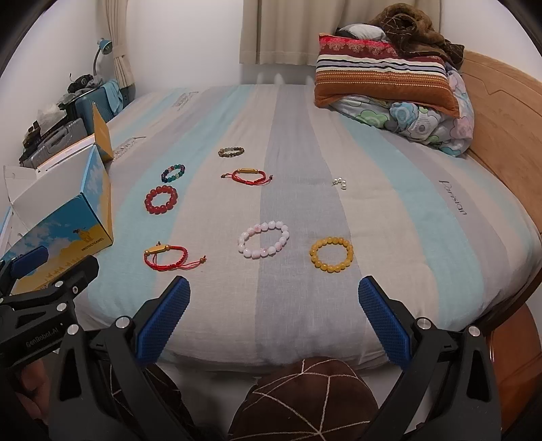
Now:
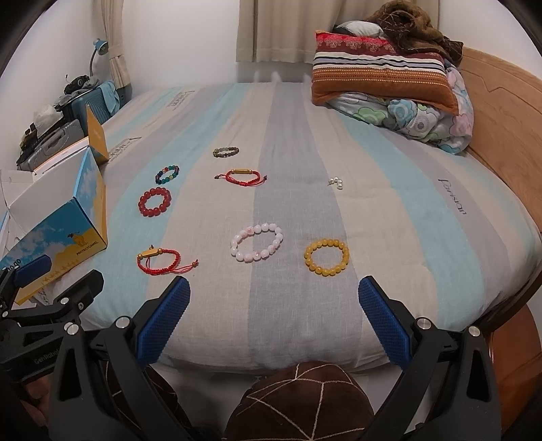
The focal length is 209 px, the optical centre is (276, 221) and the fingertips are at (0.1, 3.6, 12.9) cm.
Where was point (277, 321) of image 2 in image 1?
[284, 316]
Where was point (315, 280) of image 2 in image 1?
[320, 277]
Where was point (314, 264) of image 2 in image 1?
[319, 261]
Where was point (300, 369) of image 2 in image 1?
[306, 364]
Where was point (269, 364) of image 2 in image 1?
[275, 360]
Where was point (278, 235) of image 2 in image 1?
[285, 233]
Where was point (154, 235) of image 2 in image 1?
[161, 233]
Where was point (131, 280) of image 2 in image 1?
[138, 276]
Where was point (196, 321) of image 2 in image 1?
[204, 316]
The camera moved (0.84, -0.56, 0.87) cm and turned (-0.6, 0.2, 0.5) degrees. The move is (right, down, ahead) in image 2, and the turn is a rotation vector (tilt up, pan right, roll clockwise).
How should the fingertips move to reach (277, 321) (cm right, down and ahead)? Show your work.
Match in image 1: (284, 316)
Lens distortion: small
Corrected for the turn = (284, 316) rotated by (0.6, -0.2, -0.5) degrees = (284, 313)
Shift in y = 313 - 321 = -8 px, too small to triangulate
Depth by eye ≈ 23.2 cm
Right of the camera ≈ 0.1 cm
Down from the camera ≈ 12.0 cm
Offset = (right, down, depth) - fingertips = (0.1, 12.0, 23.2) - (0.1, 3.6, 12.9) = (0.0, 8.4, 10.3) cm
Would the fingertips close on that exact spot? no
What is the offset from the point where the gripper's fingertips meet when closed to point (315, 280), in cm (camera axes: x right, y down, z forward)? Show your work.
Match in image 1: (320, 277)
Lens distortion: small
Corrected for the turn = (320, 277) rotated by (0.6, -0.2, -0.5) degrees = (320, 274)
Shift in y = 274 - 280 = -6 px, too small to triangulate
Depth by eye ≈ 26.7 cm
Right of the camera ≈ 5.1 cm
Down from the camera ≈ 7.8 cm
Offset = (right, down, depth) - fingertips = (5.1, 7.8, 26.7) - (0.1, 3.6, 12.9) = (5.0, 4.2, 13.8) cm
Would the fingertips close on that exact spot? no
